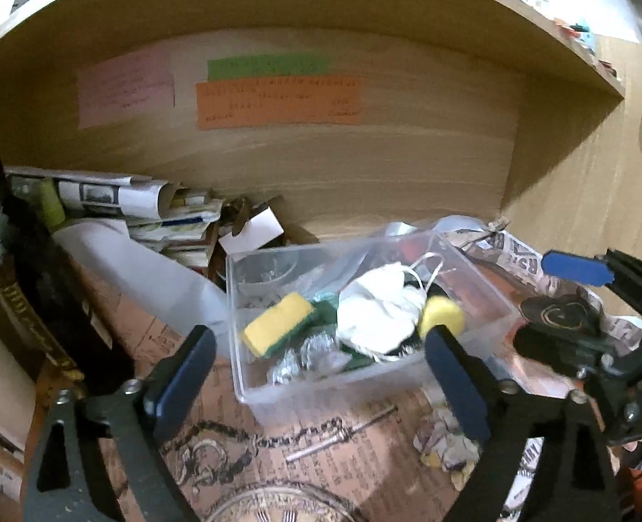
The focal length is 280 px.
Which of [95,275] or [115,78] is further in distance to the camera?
[115,78]

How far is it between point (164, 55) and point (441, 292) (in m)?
0.419

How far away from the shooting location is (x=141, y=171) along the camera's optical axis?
0.300 meters

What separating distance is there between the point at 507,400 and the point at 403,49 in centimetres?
39.4

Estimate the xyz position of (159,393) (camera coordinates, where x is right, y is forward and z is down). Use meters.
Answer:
(-0.050, 0.069, 0.041)

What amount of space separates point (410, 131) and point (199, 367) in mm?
388

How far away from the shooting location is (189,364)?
8.5 cm

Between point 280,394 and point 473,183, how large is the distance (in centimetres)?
45.2

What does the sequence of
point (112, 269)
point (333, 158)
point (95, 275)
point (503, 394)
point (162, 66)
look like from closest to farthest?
point (503, 394), point (95, 275), point (112, 269), point (162, 66), point (333, 158)

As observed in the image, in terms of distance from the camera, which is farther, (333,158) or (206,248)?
(333,158)

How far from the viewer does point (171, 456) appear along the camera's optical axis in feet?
0.541

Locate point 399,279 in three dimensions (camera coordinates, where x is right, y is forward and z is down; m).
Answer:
(0.077, 0.265, 0.018)

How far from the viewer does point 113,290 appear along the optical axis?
0.624 ft

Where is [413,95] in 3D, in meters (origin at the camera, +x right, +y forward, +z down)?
(0.130, 0.325, -0.229)

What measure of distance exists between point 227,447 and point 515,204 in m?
0.564

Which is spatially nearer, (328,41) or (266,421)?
(266,421)

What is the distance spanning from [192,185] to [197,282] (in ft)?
0.472

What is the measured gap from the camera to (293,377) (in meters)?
0.181

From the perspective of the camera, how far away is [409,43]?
0.911ft

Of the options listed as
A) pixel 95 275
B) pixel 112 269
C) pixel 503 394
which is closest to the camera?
pixel 503 394

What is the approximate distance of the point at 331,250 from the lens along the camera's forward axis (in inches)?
12.14

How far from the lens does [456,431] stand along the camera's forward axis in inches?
7.56

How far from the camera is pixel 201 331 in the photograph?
9.9cm
